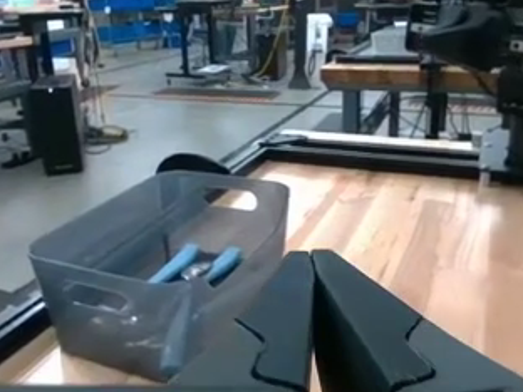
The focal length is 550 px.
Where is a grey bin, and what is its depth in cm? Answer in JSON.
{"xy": [136, 325], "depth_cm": 34.5}
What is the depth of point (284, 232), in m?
0.476
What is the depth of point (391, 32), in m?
2.206
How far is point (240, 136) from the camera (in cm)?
412.3
